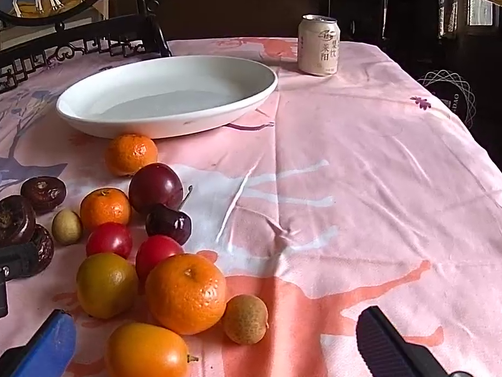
After trading the spots of the small tan longan near column 246, row 318 and the cherry near column 168, row 224, which way would the cherry near column 168, row 224 have moved in the picture, left or right?
A: left
B: right
B

Would a block dropped immediately to the image-left of the drink can near column 317, row 46 crowd the space between the drink can near column 317, row 46 and the plum near column 155, row 188?
A: no
B: yes
B

From the camera's view, is the claim 'the drink can near column 317, row 46 is not right of the cherry near column 168, row 224' mistaken?
A: no
B: yes
B

If the photo were a map with north at the top, would the orange kumquat near column 147, row 359 be south of the plum near column 155, row 188?
A: no
B: yes
B

If the photo were rotated 180 degrees, which side of the small tan longan near column 246, row 318 would the plum near column 155, row 188 be on, left or right?
A: left
B: right
B

When the orange kumquat near column 147, row 359 is dragged toward the photo's centre, which side of it trails, right or left?
A: right
B: left
B

